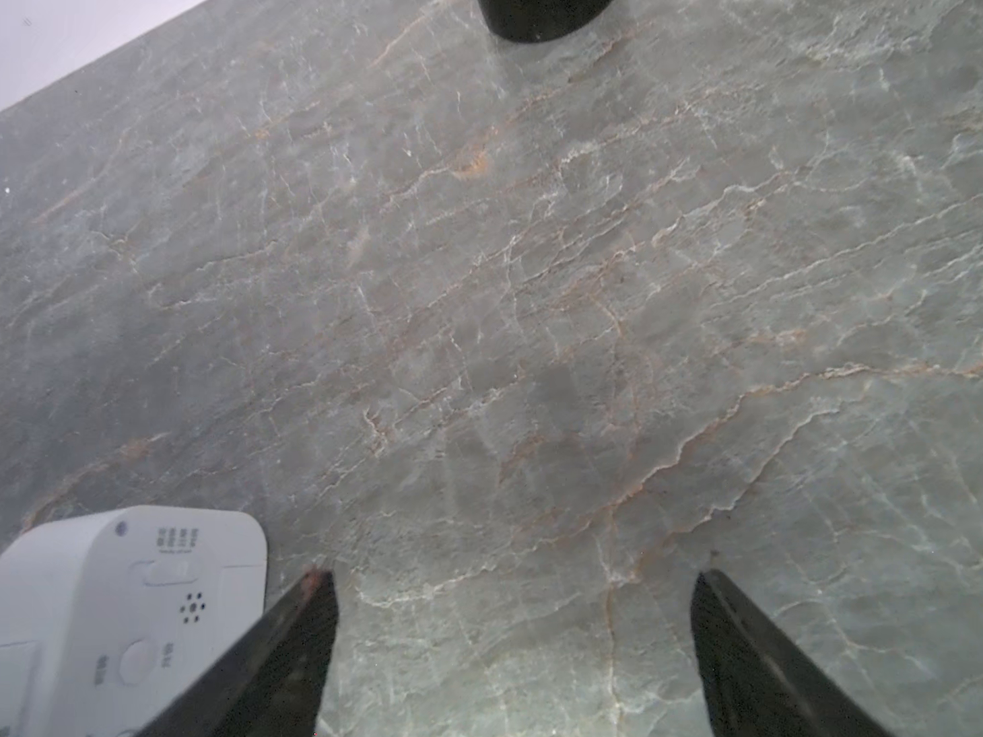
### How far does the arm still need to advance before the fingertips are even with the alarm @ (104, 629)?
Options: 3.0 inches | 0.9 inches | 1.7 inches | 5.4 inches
0.9 inches

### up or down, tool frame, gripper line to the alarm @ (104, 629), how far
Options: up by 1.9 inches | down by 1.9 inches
down by 1.9 inches

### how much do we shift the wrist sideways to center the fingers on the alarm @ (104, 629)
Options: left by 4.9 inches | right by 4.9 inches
left by 4.9 inches

